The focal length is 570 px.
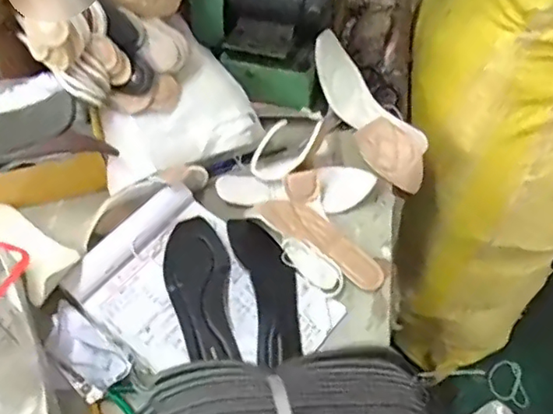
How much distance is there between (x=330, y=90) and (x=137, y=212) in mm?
353

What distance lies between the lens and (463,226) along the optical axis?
37.78 inches

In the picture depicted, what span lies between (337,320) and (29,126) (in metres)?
0.49

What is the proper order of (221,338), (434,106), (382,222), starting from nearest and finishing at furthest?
(221,338), (382,222), (434,106)

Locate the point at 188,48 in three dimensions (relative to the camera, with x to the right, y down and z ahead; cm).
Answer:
(-12.3, -22.2, 80.4)

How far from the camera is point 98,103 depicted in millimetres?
804

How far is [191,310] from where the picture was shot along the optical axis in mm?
700

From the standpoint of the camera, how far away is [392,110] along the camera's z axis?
92.4cm

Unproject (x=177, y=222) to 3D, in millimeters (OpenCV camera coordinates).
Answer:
(-136, 22, 793)

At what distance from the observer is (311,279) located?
74.7cm

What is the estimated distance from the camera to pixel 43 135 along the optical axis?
78.5 cm

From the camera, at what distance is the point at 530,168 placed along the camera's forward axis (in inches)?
34.21

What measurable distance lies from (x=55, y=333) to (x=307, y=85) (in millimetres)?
508

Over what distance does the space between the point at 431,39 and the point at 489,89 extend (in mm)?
171

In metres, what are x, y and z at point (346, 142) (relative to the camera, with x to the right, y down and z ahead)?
(0.109, -0.101, 0.888)

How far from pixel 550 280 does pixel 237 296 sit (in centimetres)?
95.9

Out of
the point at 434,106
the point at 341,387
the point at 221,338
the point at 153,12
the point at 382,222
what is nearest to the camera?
the point at 341,387

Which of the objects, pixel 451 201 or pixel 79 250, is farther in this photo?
pixel 451 201

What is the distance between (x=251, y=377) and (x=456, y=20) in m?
0.65

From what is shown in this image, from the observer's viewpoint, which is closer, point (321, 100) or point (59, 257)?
point (59, 257)

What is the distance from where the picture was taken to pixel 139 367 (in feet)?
2.23

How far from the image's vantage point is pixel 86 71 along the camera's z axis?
786 millimetres
